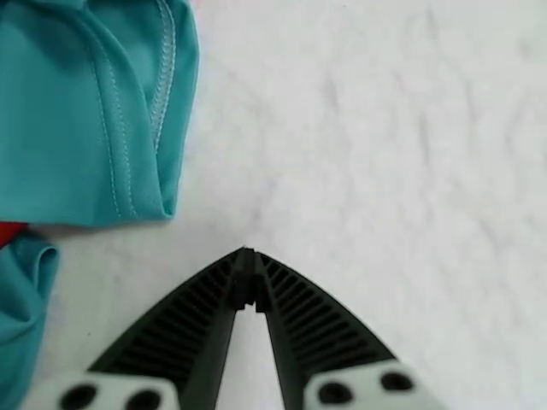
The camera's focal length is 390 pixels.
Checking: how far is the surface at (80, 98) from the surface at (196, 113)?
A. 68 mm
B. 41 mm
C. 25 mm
B
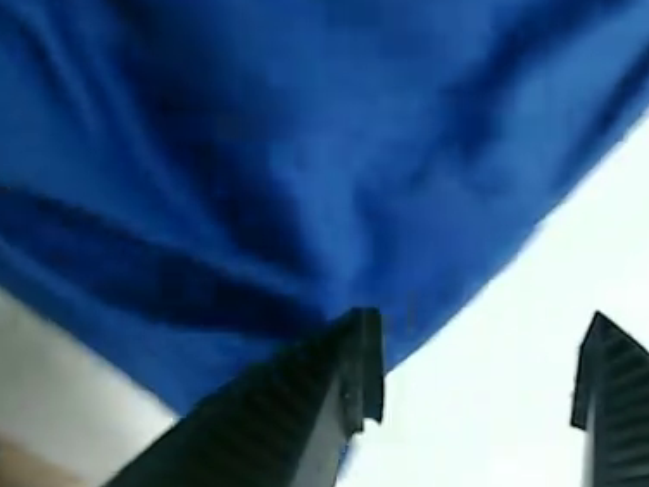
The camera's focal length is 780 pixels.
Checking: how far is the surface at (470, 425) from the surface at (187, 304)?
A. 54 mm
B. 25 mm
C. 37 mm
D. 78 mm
D
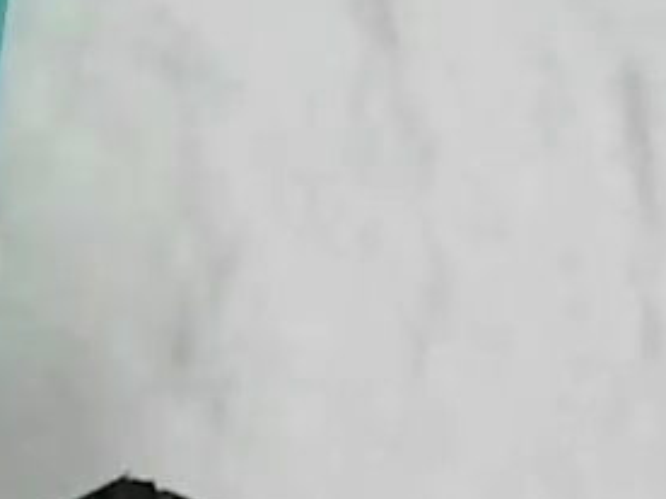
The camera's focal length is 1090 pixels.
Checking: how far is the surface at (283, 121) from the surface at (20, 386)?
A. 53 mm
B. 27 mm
A
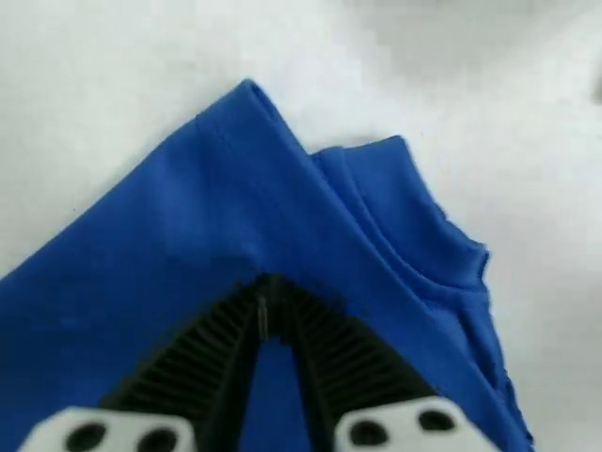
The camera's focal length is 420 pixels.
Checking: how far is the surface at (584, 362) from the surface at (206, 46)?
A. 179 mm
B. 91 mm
A
